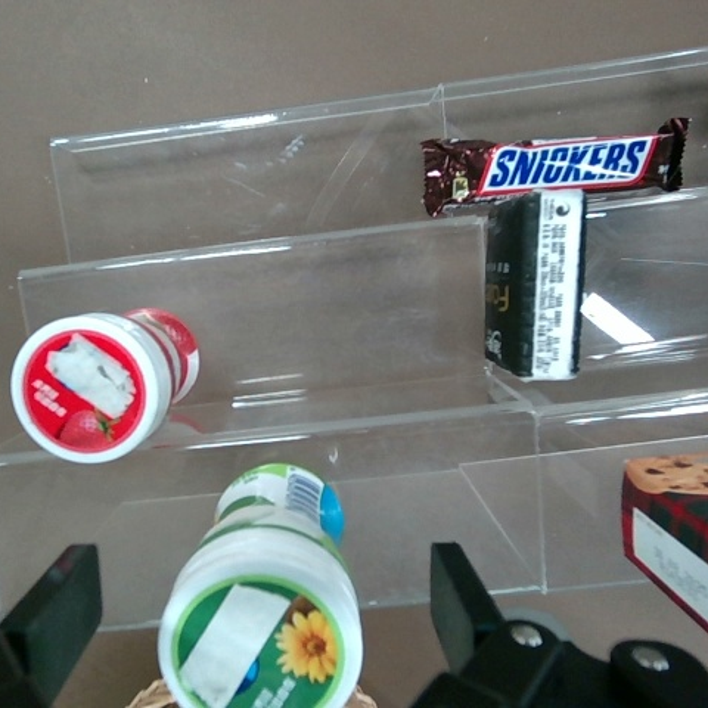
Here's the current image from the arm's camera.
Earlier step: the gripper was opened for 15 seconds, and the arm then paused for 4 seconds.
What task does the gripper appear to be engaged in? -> Handling packaged items at a display stand.
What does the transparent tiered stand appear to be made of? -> It appears to be made of clear plastic, such as acrylic.
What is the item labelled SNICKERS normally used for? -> It is normally eaten as a sweet snack.
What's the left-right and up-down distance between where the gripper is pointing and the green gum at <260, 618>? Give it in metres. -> 0.001 m to the left / 0.013 m down
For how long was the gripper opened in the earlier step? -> The gripper was opened for 15 seconds.
